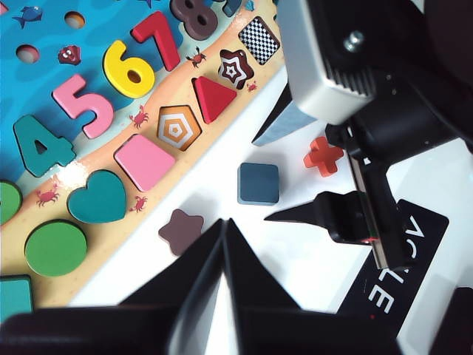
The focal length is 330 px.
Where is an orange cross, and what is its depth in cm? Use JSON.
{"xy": [323, 155], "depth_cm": 28.8}
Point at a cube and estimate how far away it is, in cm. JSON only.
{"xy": [259, 184], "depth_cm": 26.6}
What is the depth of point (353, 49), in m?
0.116
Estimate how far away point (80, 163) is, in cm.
22.5
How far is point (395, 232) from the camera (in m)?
0.184
